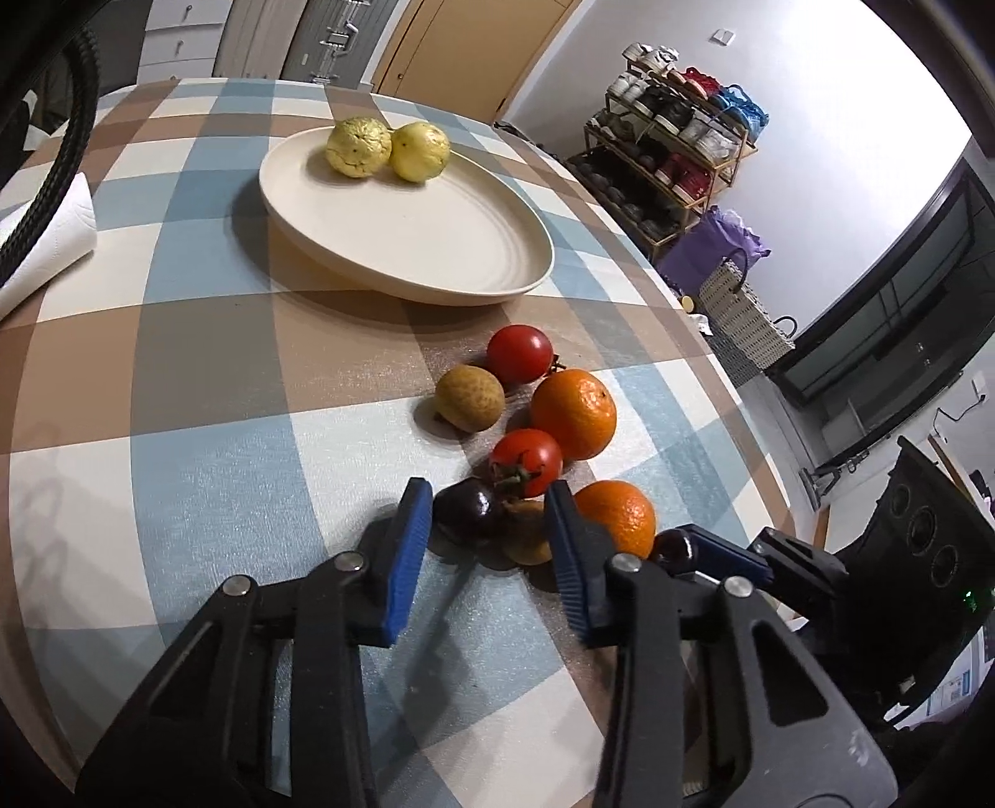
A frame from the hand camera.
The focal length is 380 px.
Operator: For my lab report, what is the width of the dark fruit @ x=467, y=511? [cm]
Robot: 2.3 centimeters
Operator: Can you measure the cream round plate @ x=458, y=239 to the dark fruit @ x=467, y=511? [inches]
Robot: 7.2 inches
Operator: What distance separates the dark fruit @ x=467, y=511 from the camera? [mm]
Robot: 120 millimeters
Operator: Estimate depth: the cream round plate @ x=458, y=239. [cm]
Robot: 23.8 centimeters
